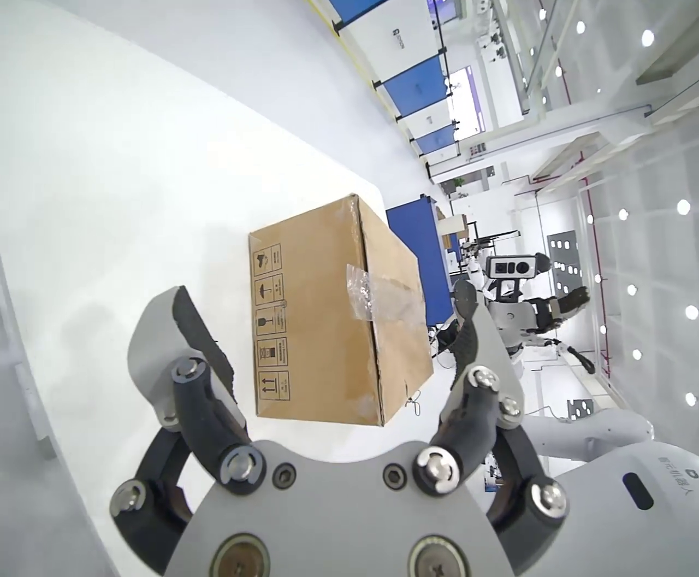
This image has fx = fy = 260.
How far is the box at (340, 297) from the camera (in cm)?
28.0
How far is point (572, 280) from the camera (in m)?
5.925
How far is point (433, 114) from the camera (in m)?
4.640
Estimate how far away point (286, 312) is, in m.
0.309
